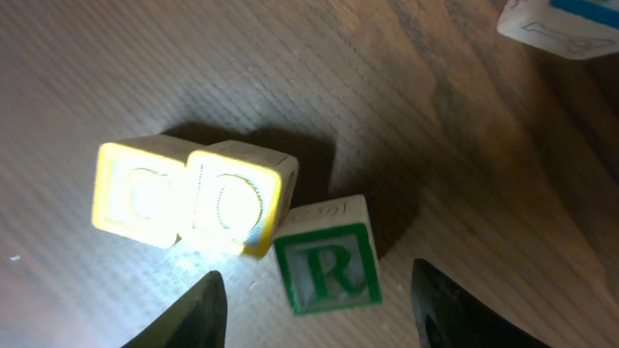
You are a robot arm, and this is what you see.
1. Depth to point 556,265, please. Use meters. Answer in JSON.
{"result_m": 0.121}
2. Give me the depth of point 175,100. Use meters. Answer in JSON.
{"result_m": 0.128}
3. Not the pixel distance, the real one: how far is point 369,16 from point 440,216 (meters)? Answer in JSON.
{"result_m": 0.077}
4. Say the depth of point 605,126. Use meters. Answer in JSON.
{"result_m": 0.110}
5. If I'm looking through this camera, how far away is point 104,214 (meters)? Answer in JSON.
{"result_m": 0.108}
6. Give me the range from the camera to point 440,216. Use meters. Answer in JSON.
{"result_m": 0.123}
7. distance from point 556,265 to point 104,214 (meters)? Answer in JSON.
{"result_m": 0.162}
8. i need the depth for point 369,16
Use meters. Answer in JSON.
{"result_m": 0.113}
